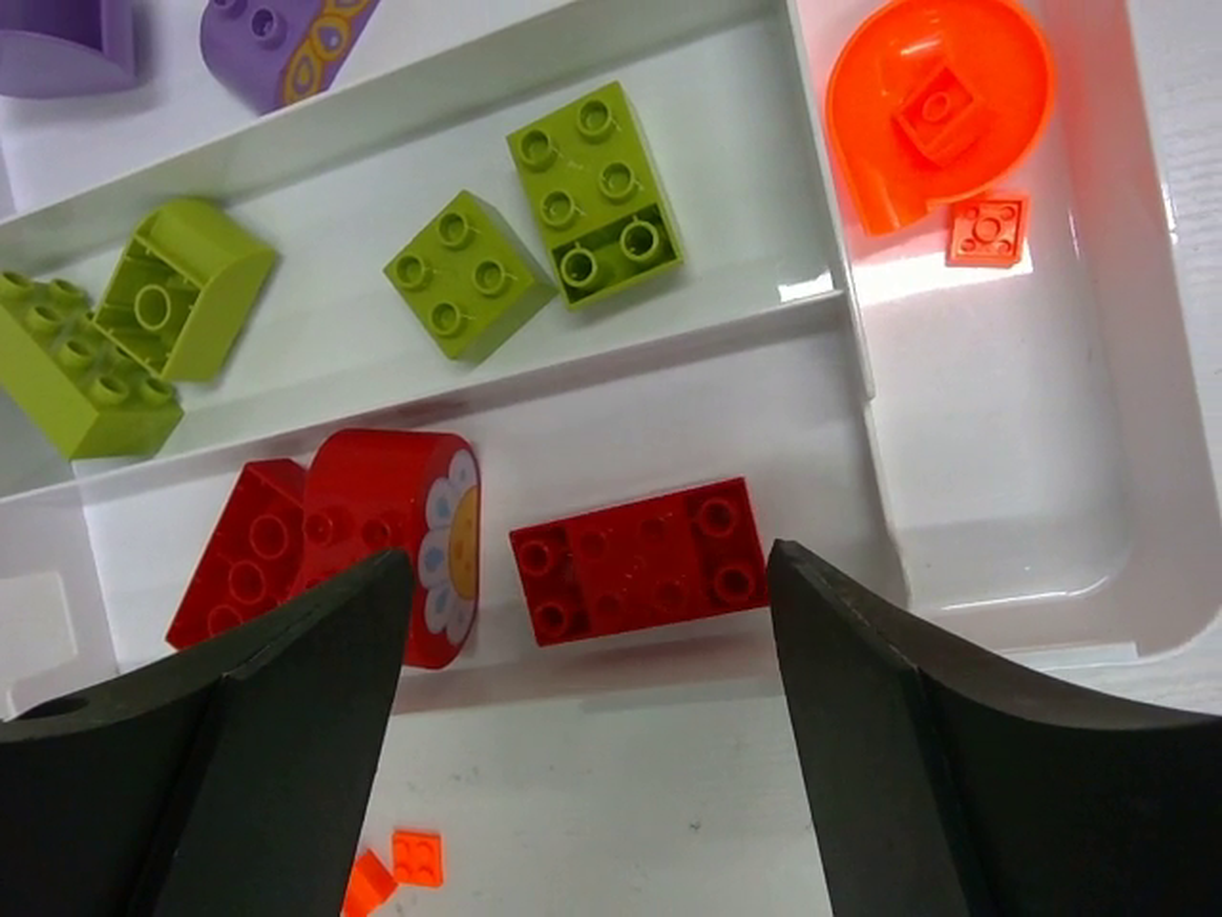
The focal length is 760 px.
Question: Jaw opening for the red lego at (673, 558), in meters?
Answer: 0.031 m

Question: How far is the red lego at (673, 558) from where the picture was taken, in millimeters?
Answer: 185 mm

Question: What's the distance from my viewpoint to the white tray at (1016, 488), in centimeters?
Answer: 18.5 cm

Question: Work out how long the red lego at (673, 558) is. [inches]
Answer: 2.4 in

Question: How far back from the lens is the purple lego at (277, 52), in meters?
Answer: 0.204 m

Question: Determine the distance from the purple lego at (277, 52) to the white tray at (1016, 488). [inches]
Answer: 8.9 in

